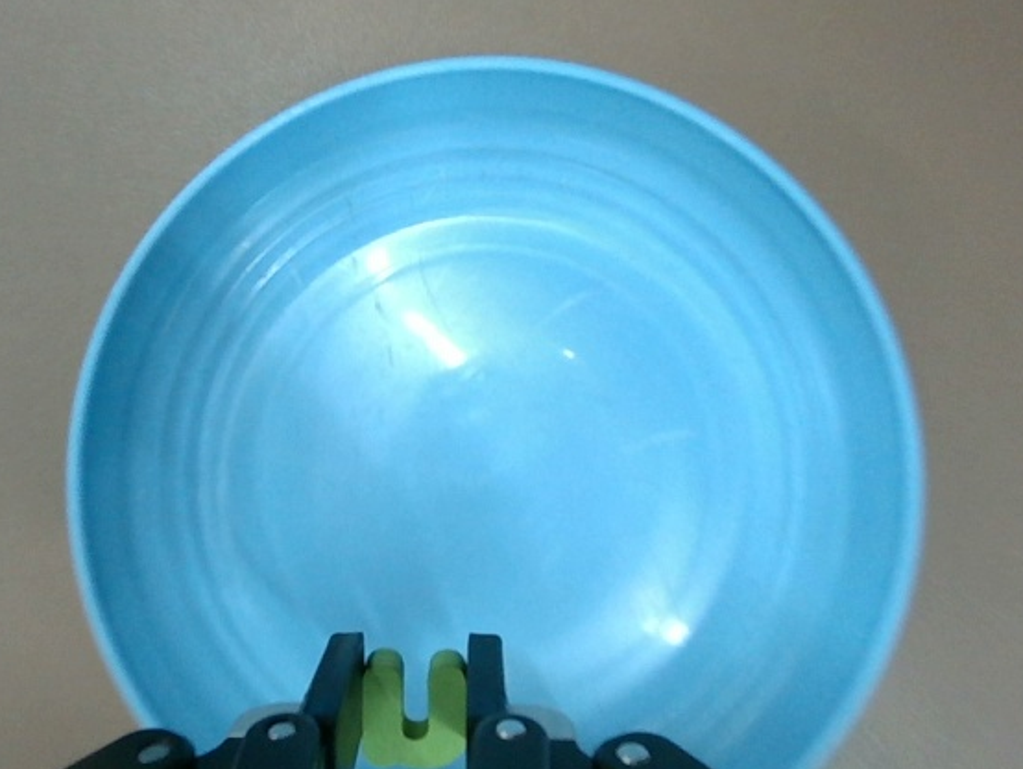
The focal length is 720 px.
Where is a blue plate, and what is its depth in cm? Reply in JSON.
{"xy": [492, 350], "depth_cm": 19.0}
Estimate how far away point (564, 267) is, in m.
0.188
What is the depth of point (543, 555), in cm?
18.9
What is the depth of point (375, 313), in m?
0.191
